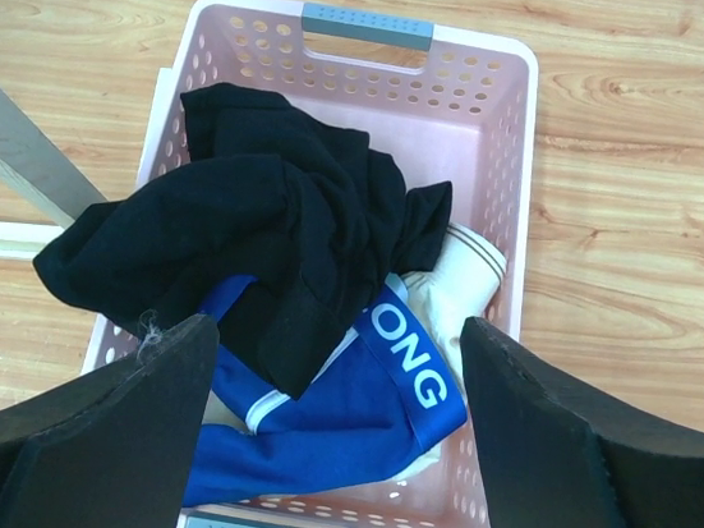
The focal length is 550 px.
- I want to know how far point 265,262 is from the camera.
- ~28.5 cm.
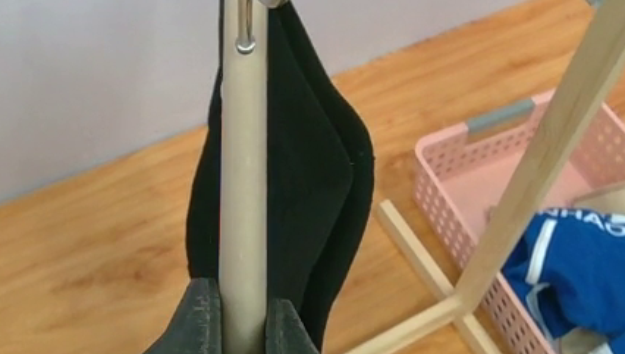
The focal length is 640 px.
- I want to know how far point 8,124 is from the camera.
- ~60.8 cm.
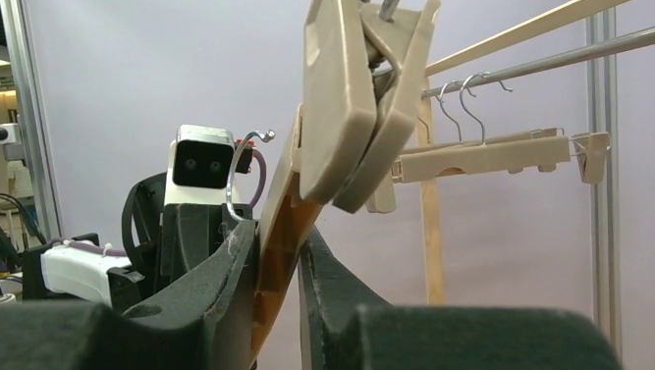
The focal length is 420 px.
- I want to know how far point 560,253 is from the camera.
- ~81.4 cm.
